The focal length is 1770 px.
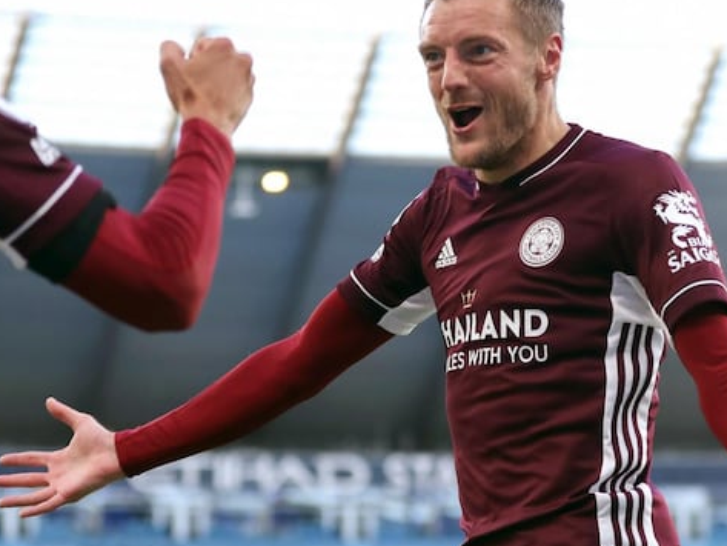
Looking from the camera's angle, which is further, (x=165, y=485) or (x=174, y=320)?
(x=165, y=485)

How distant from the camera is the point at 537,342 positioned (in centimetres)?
408

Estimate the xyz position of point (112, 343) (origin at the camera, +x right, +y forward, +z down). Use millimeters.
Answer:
(-3860, 27316, 1089)

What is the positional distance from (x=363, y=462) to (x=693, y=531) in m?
4.14

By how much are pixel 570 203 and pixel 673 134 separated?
884 inches

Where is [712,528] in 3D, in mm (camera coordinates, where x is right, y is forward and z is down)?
(4097, 20698, 2996)

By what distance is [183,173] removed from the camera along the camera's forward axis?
9.36 feet

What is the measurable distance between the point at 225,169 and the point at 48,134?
22.5m

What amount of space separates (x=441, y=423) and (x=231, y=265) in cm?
476

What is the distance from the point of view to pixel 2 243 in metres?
2.76

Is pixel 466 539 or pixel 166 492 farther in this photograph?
pixel 166 492

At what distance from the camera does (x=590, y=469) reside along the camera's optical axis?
13.1 feet

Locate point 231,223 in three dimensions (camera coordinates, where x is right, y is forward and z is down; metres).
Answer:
(-1.97, 26.33, -0.73)

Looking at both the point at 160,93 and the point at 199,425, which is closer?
the point at 199,425

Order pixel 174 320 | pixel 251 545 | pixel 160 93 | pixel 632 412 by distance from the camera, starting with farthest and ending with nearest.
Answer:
pixel 160 93, pixel 251 545, pixel 632 412, pixel 174 320

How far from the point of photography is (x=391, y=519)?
21146 mm

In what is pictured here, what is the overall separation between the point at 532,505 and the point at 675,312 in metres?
0.55

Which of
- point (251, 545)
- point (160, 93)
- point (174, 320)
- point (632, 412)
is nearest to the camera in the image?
point (174, 320)

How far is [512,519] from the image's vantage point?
4.02 metres

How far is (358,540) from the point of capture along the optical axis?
20765 mm

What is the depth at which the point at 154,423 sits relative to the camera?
4.38 m

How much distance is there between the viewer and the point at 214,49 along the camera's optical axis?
306cm

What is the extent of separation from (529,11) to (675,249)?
2.70 ft
